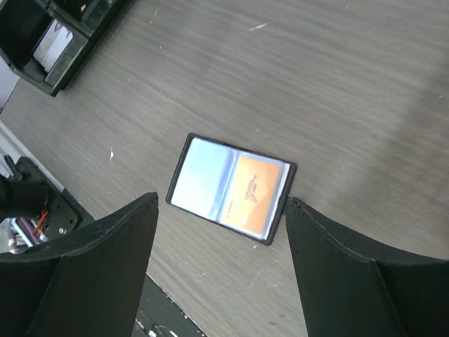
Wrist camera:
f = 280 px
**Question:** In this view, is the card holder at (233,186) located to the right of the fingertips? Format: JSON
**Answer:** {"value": true}

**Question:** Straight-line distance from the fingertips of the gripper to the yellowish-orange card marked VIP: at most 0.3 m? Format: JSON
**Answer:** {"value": true}

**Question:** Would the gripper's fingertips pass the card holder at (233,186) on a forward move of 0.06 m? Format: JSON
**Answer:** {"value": false}

